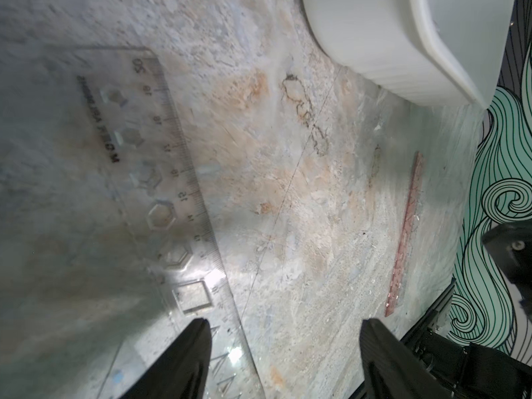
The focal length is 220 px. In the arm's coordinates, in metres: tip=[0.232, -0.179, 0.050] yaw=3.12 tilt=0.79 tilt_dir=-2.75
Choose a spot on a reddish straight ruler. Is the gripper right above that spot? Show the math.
Reddish straight ruler: at (417, 169)
Going straight down, the gripper lands at: (233, 287)
Offset right in the image ≈ 0.275 m
Offset up in the image ≈ 0.054 m
Image right, in the arm's axes = (cos(yaw), sin(yaw)) = (cos(3.12), sin(3.12)) = (-1.000, 0.022)
Image up, in the arm's axes = (-sin(yaw), cos(yaw)) = (-0.022, -1.000)
Move = offset right * image right + offset up * image up = 0.275 * (-1.000, 0.022) + 0.054 * (-0.022, -1.000) = (-0.276, -0.048) m
New position = tip + move = (0.232, -0.179) + (-0.276, -0.048) = (-0.044, -0.227) m
Distance to move = sqrt((-0.276)^2 + (-0.048)^2) = 0.280 m
Lined up (within 0.02 m)? 0.280 >= 0.02, so no
